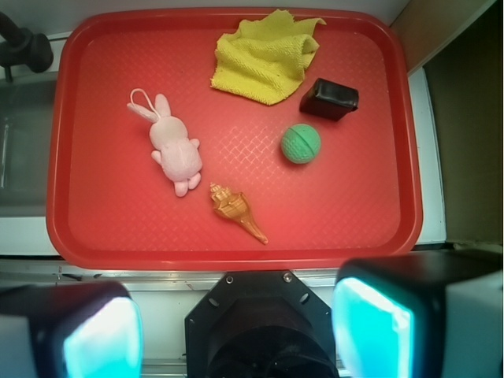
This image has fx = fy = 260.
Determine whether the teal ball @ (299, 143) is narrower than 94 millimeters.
yes
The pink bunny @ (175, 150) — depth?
about 253 millimeters
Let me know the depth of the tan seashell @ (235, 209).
about 264 millimeters
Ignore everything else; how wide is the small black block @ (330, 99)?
about 55 millimeters
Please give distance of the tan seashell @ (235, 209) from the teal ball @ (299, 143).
about 92 millimeters
